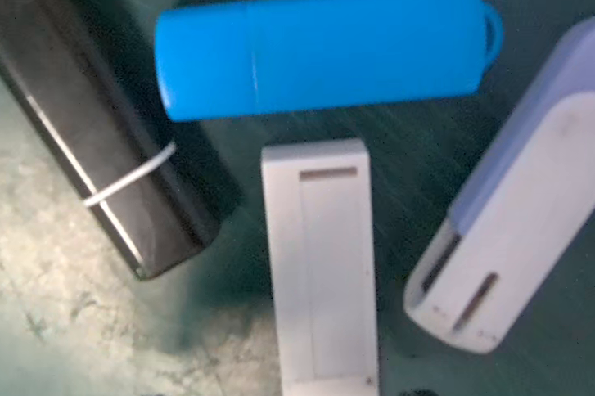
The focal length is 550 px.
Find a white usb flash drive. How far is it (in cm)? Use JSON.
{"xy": [311, 175], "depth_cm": 9.1}
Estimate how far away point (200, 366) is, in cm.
11.0
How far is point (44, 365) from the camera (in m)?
0.11
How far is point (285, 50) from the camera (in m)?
0.09
